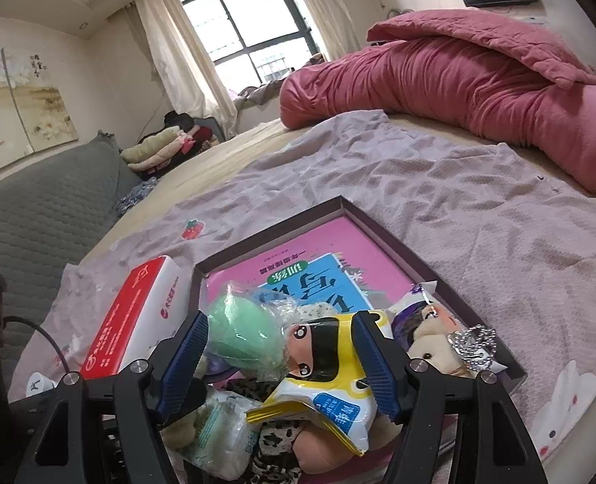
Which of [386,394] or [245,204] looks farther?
[245,204]

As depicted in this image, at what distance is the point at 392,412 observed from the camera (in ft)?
0.206

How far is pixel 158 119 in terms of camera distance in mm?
2264

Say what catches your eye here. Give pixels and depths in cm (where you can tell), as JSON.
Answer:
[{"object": "pink book", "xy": [369, 262], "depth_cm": 26.2}, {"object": "clear bag", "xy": [241, 336]}, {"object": "tray", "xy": [384, 241], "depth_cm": 26.0}, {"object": "yellow doll packet", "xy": [328, 361], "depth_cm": 12.3}, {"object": "tiara", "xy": [477, 348], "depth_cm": 9.6}]

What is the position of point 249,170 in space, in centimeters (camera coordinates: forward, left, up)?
(66.9, 13.0, 19.4)

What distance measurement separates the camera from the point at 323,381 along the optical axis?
111 millimetres

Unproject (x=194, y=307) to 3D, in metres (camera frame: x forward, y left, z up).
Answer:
(0.273, 0.120, -0.076)

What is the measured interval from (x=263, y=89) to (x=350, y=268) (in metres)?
2.881

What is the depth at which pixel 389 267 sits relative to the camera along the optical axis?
9.64 inches

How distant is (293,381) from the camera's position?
0.118 m

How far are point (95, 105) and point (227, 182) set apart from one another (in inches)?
92.03

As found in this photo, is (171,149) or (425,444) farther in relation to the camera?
(171,149)

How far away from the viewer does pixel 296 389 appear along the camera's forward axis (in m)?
0.110

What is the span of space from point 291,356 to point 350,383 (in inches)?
1.57

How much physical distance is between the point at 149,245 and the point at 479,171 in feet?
2.235

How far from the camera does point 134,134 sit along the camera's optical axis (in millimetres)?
2156

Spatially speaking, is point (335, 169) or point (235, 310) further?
point (335, 169)

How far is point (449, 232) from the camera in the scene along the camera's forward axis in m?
0.243
